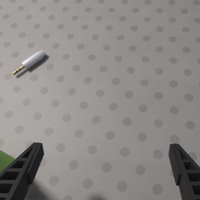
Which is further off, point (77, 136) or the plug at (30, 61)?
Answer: That would be the plug at (30, 61).
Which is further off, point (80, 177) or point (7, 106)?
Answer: That would be point (7, 106).
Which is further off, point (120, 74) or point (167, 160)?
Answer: That would be point (120, 74).
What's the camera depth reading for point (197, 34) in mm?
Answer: It's roughly 266 mm from the lens.
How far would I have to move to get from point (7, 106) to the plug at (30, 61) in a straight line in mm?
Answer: That's roughly 52 mm.
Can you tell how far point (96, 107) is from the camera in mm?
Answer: 240 mm from the camera.
